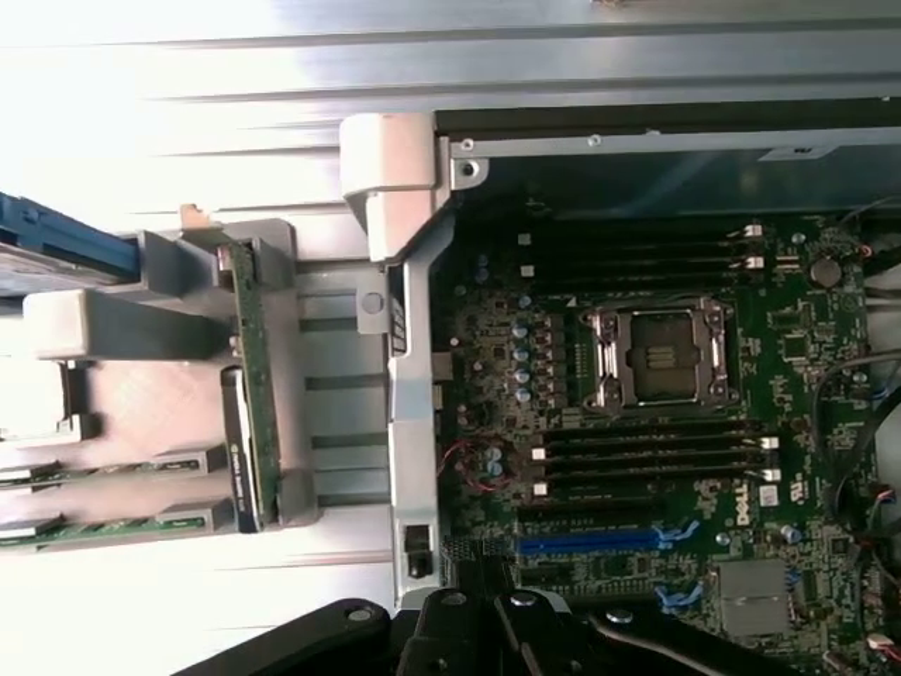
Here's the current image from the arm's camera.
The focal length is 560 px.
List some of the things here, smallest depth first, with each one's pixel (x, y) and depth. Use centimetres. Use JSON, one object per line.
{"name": "green RAM module", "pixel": [44, 534], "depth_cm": 34.9}
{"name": "green RAM module", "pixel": [173, 462], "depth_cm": 35.0}
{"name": "green motherboard", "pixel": [624, 410], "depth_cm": 36.0}

